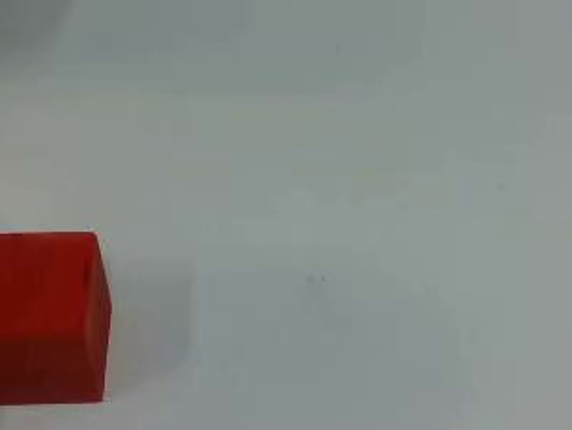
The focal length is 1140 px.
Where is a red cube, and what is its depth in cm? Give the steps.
Location: (32, 318)
Opposite edges: (30, 232), (30, 404)
Size in the image = 404 - 232 = 172 px
True size ≈ 6.7 cm
Distance = focal length · true size / size in the image = 1140 · 6.7 / 172 = 44.4 cm
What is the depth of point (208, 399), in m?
0.445
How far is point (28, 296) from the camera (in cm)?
41.3
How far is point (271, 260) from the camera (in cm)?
48.9
